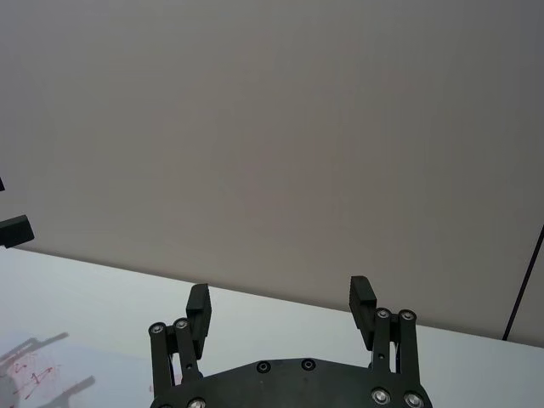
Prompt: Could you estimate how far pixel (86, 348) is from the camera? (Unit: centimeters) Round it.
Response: 38cm from the camera.

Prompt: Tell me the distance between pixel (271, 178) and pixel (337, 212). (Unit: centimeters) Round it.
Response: That's roughly 9cm.

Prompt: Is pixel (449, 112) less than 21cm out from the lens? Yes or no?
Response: no

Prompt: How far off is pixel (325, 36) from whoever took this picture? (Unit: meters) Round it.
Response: 0.32m, roughly.

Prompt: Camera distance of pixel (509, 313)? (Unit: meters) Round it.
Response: Around 0.38m.

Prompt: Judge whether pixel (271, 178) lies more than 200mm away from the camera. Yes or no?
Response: yes

